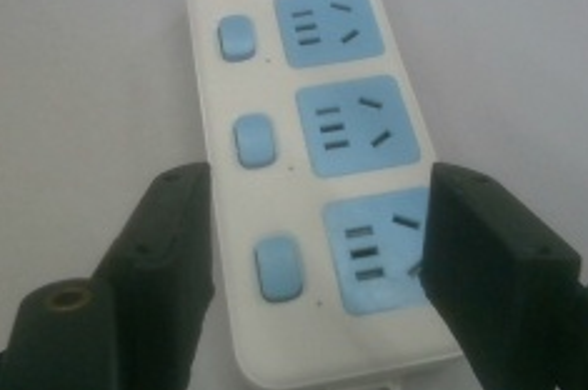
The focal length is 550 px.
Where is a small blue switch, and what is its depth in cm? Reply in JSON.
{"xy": [278, 261], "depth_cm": 15.5}
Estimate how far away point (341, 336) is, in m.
0.146
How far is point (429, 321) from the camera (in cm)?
14.7
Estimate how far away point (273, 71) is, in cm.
18.6
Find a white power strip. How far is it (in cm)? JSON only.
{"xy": [319, 143], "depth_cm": 17.3}
